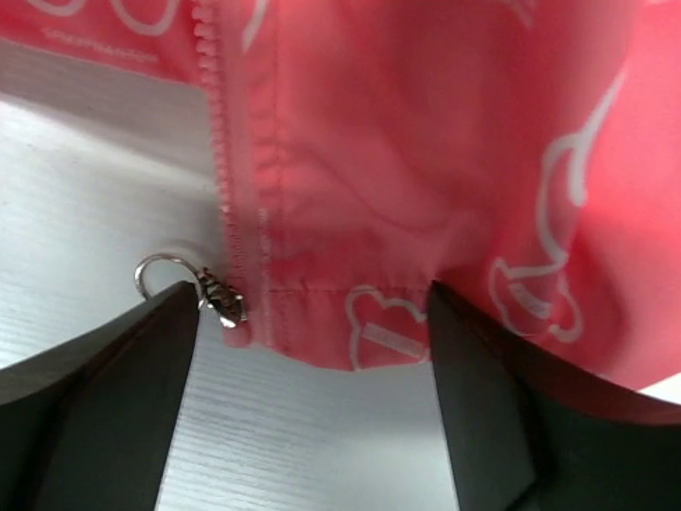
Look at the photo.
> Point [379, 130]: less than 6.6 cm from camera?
No
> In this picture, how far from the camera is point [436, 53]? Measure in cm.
The camera is 11.3 cm from point [436, 53].
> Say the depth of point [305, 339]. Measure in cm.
About 15.1 cm from the camera.
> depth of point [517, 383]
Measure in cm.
Roughly 8.4 cm.
